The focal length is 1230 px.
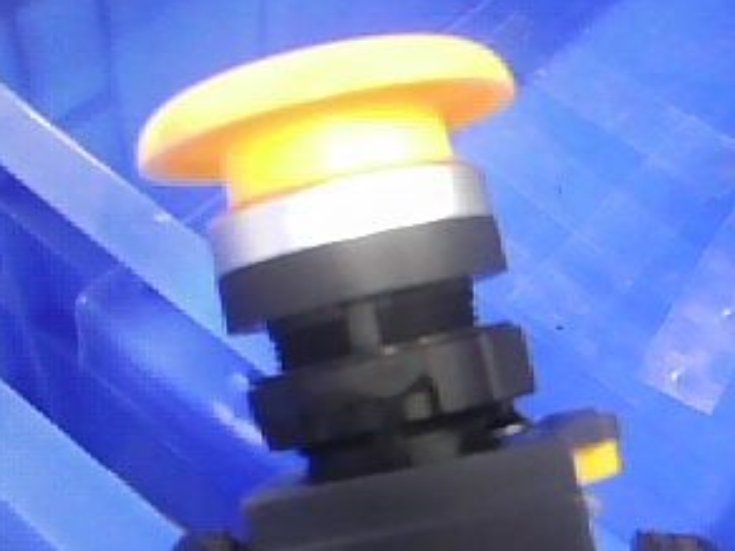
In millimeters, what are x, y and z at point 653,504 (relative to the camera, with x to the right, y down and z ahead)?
(95, 76, 404)

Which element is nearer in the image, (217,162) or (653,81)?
(217,162)

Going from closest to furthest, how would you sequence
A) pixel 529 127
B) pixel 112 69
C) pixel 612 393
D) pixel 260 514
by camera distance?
pixel 260 514
pixel 112 69
pixel 612 393
pixel 529 127

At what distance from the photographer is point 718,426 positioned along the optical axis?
425 millimetres

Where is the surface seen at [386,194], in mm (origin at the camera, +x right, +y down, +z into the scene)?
(2, -7, 114)

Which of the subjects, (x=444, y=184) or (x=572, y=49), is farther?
(x=572, y=49)

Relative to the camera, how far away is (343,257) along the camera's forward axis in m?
0.113

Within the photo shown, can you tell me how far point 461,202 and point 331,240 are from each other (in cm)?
1.4

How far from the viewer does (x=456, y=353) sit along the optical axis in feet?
0.373

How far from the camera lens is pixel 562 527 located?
108 millimetres

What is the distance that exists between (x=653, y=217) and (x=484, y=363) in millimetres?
388

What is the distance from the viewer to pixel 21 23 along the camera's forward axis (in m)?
0.345

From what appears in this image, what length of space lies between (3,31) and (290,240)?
0.251 metres

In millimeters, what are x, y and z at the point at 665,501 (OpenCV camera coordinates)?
(100, 76, 405)

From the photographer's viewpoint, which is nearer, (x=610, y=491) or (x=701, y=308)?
(x=610, y=491)

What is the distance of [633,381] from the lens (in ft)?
1.432

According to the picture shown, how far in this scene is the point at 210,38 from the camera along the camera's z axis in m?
0.408

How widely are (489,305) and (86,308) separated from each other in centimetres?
22.3

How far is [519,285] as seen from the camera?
46.1 cm

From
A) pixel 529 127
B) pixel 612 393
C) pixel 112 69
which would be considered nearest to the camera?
pixel 112 69

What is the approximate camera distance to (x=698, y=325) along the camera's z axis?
454 millimetres
